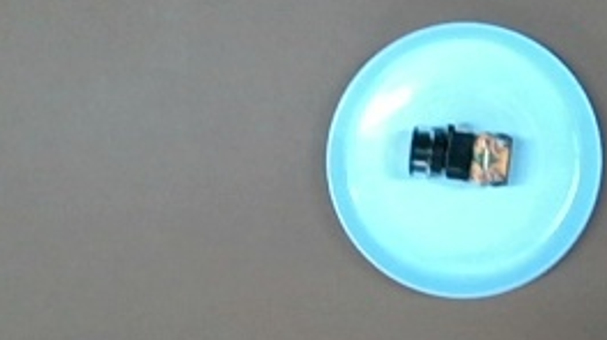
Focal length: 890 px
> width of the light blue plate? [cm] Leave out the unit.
18.4
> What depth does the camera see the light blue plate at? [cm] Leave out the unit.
62.1
